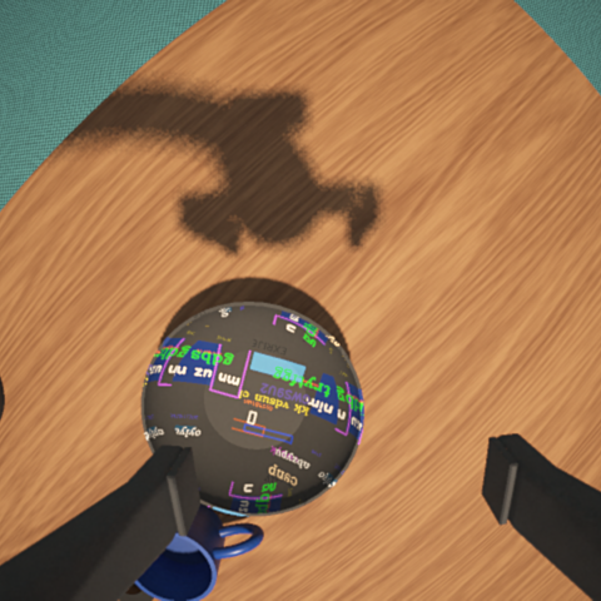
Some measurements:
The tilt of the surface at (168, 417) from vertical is 41°.
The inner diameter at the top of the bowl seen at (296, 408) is 159 mm.
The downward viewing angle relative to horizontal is 88°.
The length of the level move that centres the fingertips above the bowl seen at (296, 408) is 57 mm.
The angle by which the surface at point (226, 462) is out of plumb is 51°.
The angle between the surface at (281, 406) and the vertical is 90°.
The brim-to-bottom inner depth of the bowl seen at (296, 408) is 46 mm.
